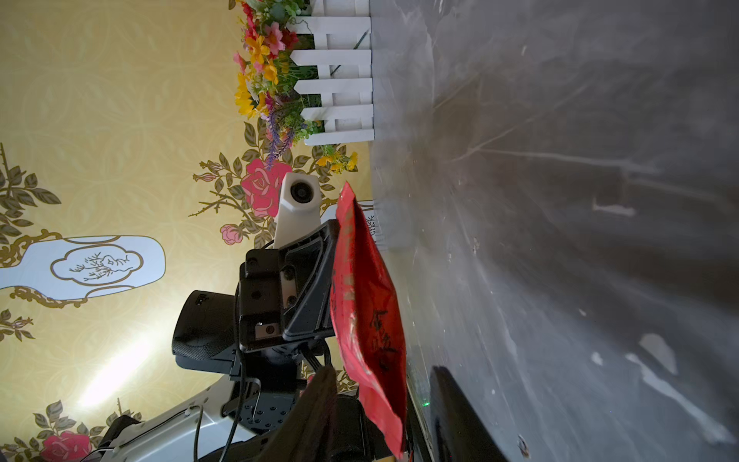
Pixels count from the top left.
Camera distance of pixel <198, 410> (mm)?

293 millimeters.

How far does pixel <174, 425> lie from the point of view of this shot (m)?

0.296 meters.

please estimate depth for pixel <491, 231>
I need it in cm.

14.3 centimeters.

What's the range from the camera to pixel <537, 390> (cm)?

12.1 centimeters.

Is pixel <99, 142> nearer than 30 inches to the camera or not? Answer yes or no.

Yes.

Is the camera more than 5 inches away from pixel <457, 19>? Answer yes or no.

Yes.

